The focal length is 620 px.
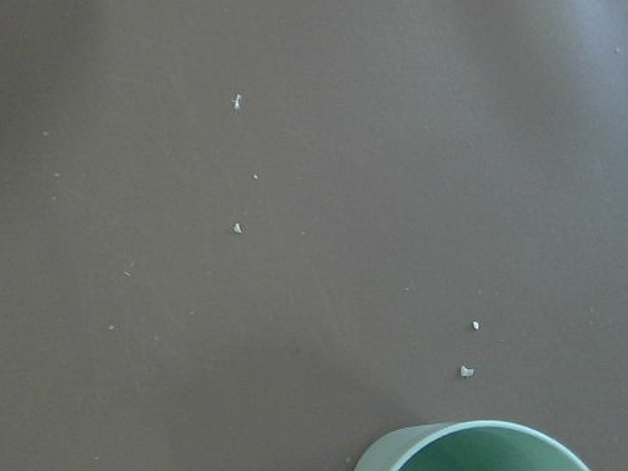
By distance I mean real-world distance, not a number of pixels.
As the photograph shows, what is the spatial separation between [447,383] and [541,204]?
101mm

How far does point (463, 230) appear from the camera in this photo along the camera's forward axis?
0.994 ft

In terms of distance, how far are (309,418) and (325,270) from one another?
6.8 cm

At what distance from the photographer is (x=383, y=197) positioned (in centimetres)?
30.2

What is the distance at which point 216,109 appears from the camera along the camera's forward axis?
30.1cm

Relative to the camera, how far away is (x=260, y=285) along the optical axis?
0.935ft

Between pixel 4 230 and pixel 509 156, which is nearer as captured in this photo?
pixel 4 230

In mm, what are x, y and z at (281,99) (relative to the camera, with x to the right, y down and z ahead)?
(-16, -67, 306)

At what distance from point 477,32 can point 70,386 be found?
265 mm

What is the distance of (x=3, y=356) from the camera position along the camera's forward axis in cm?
26.4

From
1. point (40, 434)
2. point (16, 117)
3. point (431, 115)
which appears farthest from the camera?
point (431, 115)

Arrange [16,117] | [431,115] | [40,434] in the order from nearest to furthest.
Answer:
[40,434], [16,117], [431,115]

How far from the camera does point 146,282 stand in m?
0.278

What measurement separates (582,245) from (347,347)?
12.8 centimetres

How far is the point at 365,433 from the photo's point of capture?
0.277 meters

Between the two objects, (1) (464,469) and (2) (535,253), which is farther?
(2) (535,253)

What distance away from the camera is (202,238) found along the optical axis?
0.938 feet

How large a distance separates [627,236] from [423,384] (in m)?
0.129

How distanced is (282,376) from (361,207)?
3.49 inches

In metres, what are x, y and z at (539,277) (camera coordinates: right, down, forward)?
(0.109, 0.020, 0.303)

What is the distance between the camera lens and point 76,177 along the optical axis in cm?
28.5

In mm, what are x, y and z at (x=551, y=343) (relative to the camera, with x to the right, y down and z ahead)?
(113, 51, 296)
